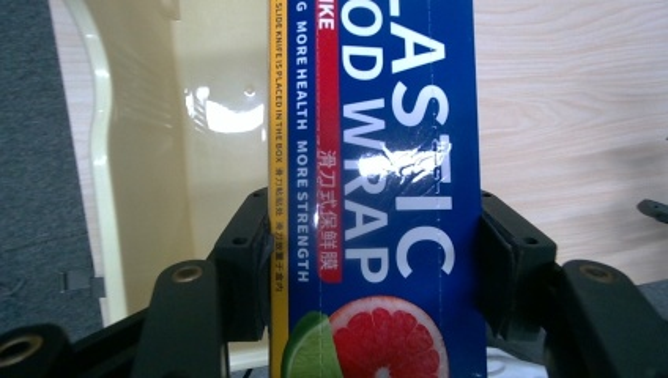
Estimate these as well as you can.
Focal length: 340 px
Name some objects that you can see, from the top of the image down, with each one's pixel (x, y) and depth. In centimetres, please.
1. cream plastic bin: [178, 133]; 33.1 cm
2. black plastic part: [241, 252]; 8.8 cm
3. black plastic part: [515, 259]; 9.0 cm
4. black plastic part: [615, 331]; 6.5 cm
5. black plastic part: [181, 336]; 6.5 cm

